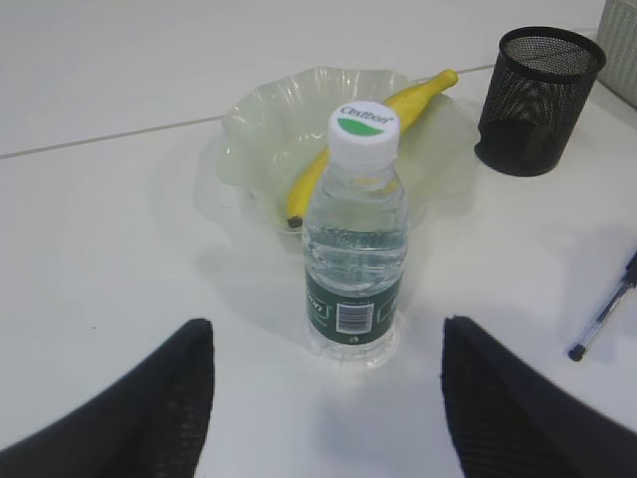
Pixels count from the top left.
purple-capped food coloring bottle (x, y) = No purple-capped food coloring bottle visible
